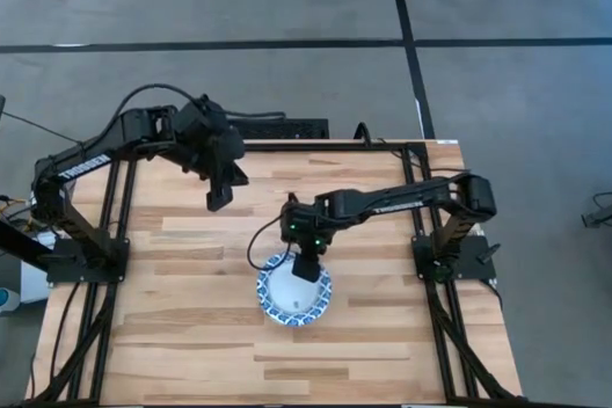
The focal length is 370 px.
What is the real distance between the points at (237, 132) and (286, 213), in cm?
22.3
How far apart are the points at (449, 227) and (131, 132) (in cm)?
68.9
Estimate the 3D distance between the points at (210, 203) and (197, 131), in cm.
13.6
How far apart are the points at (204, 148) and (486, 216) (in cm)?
52.3
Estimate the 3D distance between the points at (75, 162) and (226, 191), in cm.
24.9
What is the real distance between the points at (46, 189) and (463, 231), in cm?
82.0
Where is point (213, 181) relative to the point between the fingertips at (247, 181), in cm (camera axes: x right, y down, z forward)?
-5.9, 0.4, -8.4
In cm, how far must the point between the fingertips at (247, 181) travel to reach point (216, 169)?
10.3
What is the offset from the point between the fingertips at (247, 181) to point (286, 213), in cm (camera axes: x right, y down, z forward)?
8.4, 6.9, 2.2
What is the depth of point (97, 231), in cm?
89.8
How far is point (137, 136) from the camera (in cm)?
56.2
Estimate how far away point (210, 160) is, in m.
0.66
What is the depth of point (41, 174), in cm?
61.1
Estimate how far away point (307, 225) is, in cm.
79.3
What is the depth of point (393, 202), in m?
0.70
